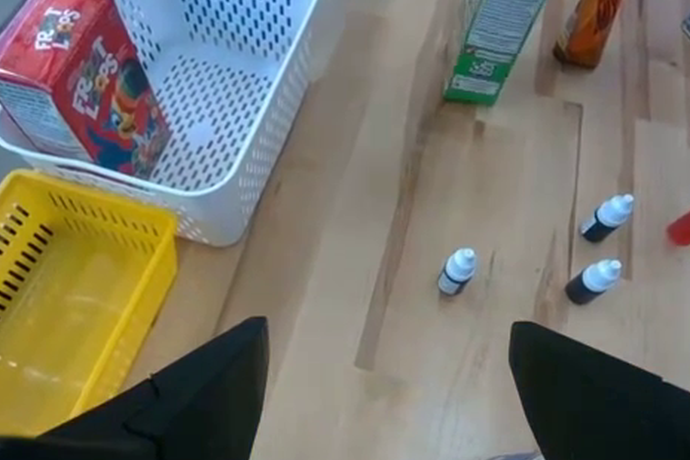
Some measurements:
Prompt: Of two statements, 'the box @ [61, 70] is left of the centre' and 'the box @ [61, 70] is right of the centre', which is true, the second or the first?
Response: the first

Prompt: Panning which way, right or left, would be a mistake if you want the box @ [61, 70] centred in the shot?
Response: right

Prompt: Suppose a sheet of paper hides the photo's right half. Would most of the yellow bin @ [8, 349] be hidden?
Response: no

